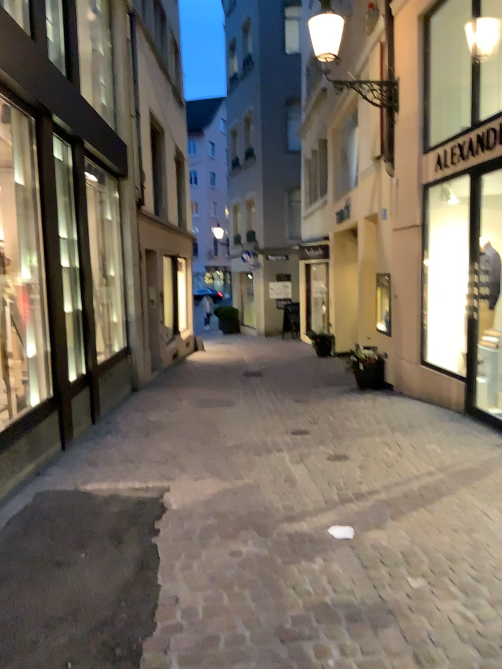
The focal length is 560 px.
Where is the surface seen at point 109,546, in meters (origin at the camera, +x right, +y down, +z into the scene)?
(-0.77, 1.20, 3.04)

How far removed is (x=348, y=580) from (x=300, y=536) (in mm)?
519

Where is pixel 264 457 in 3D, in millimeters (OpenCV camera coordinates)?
(121, 1109, 4738)

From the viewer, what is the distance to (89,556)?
9.59ft

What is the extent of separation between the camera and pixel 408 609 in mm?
2395

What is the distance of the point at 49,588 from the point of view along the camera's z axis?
2.61 m

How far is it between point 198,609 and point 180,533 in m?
0.81

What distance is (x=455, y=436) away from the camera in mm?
4945

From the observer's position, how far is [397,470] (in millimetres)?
4211

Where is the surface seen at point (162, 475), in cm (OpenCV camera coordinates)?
(-68, 115, 430)

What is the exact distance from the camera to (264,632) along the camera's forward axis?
7.37 ft

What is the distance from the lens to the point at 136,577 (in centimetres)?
270

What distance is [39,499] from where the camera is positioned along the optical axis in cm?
379

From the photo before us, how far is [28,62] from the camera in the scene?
4.07 metres

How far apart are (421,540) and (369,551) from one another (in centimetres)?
33
